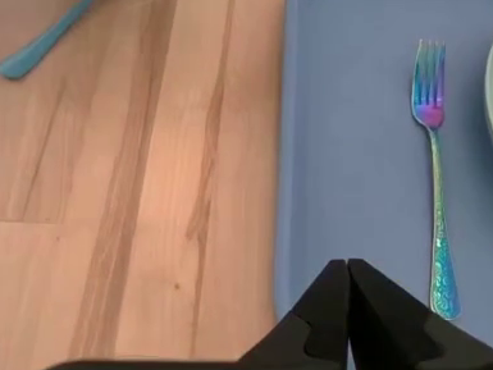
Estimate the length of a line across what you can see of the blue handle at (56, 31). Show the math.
Real size: about 9.0 cm
Opposite edges: (4, 76), (92, 2)
Size in pixels = sqrt((92 - 4)^2 + (76 - 2)^2) = 115 px
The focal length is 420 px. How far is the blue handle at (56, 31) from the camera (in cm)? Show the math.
Depth = focal length * real size / size in pixels = 420 * 9.0 / 115 = 32.9 cm
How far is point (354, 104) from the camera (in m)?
0.313
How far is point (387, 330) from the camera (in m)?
0.068
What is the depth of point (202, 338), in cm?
24.8
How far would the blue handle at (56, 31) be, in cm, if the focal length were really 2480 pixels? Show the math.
Depth = focal length * real size / size in pixels = 2480 * 9.0 / 115 = 194.1 cm
